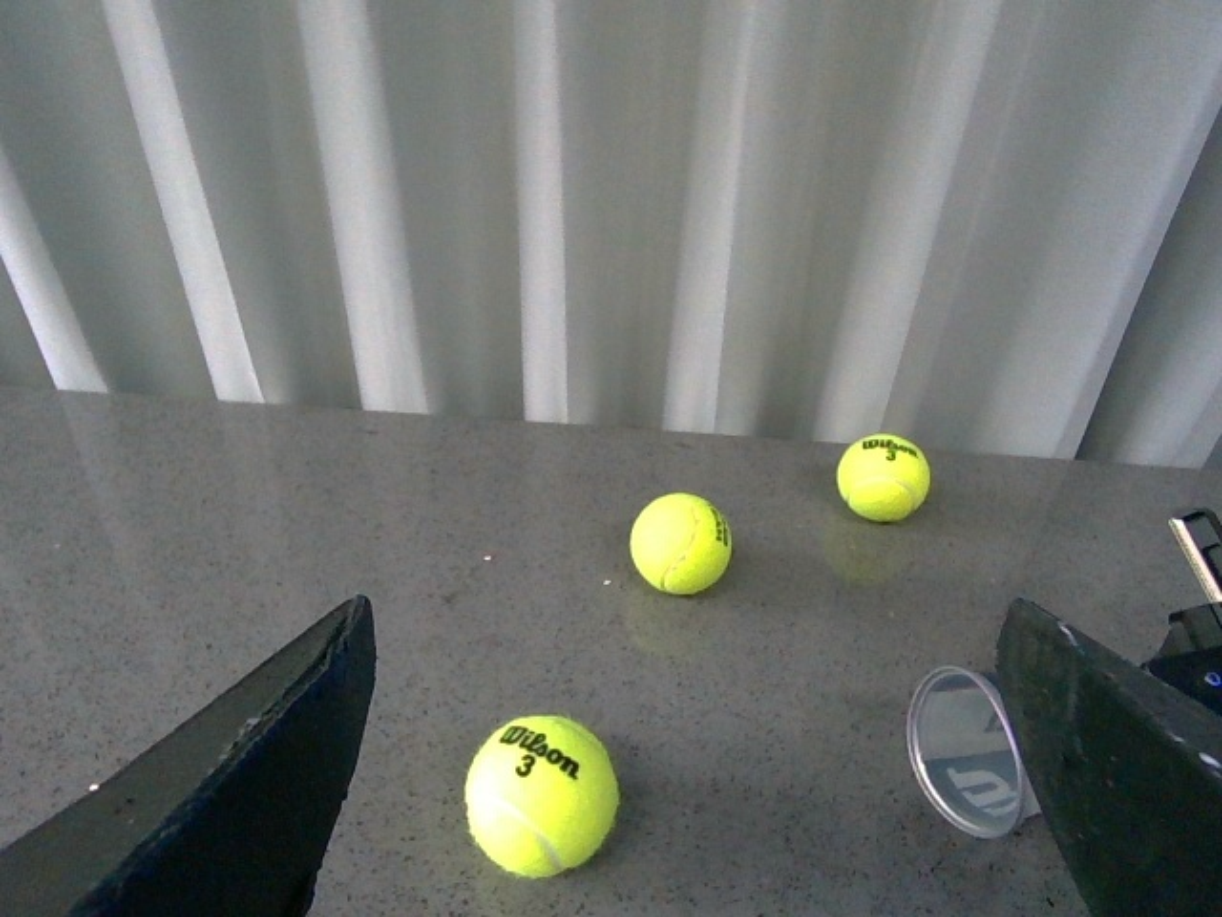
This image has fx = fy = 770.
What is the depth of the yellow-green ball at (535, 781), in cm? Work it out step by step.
Physical size ≈ 6.4 cm
Edges: (515, 721), (564, 868)
Apparent size = √((564 − 515)² + (868 − 721)²) = 155 px
Distance from the camera = focal length × physical size / apparent size = 770 × 6.4 / 155 = 31.8 cm
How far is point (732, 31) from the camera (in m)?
0.534
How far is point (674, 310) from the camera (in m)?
0.658
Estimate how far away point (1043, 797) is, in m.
0.091
